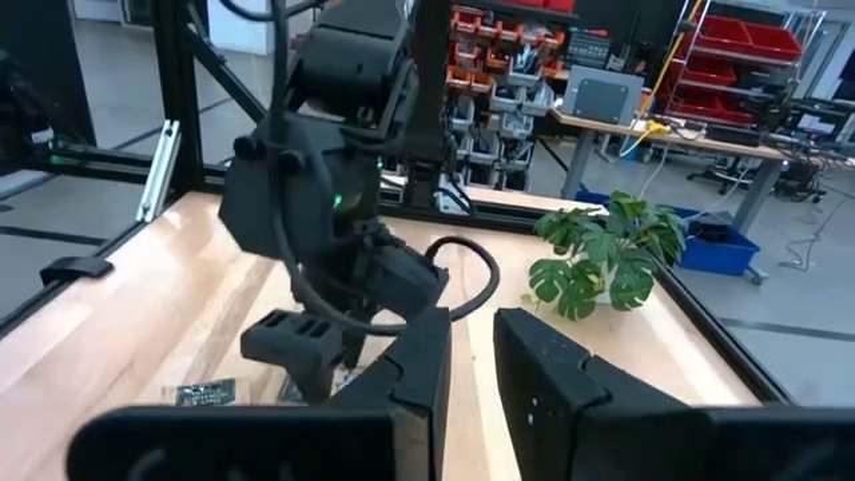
How far should the hand move laterally to line up with the small leafy plant?
Right: 200 millimeters
How far in front of the tool tip does the small leafy plant sit along the tool axis, ignoring sideways offset?
Approximately 371 millimeters
